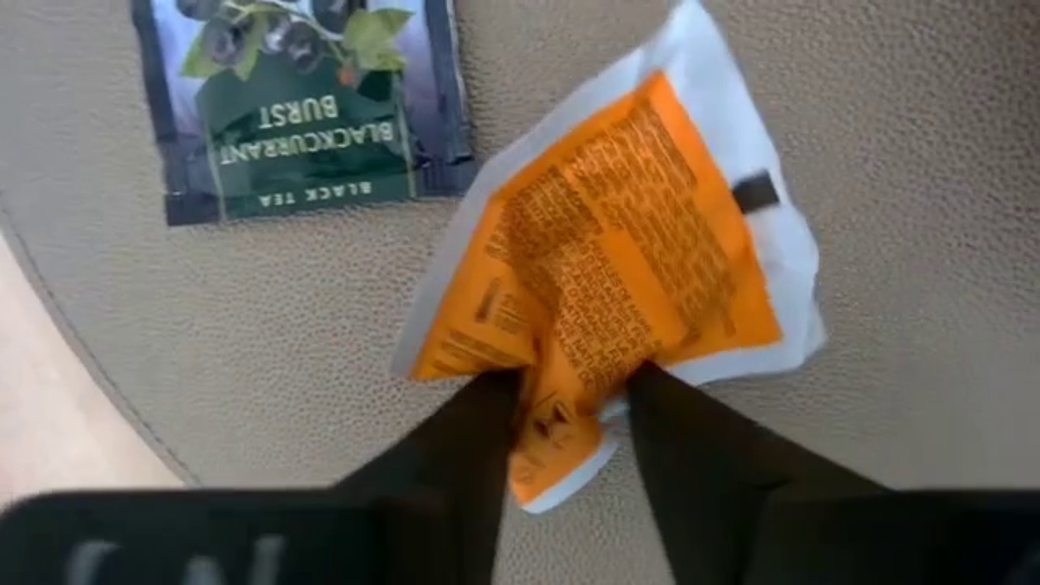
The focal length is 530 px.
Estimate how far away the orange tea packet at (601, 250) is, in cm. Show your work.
Real size ≈ 5.4 cm
Opposite edges: (514, 145), (709, 380)
Size in pixels = sqrt((709 - 514)^2 + (380 - 145)^2) = 305 px
Depth = focal length * real size / size in pixels = 530 * 5.4 / 305 = 9.4 cm
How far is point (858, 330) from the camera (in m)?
0.088
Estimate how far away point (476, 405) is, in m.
0.083
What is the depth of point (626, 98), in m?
0.087
